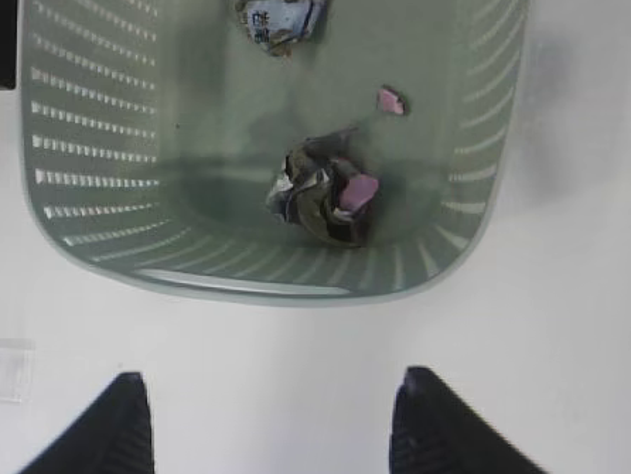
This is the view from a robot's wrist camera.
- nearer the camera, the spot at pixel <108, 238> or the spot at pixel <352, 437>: The spot at pixel <108, 238>.
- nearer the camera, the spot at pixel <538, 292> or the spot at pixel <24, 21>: The spot at pixel <24, 21>.
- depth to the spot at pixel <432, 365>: 0.288 meters.
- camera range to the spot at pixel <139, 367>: 0.309 meters.
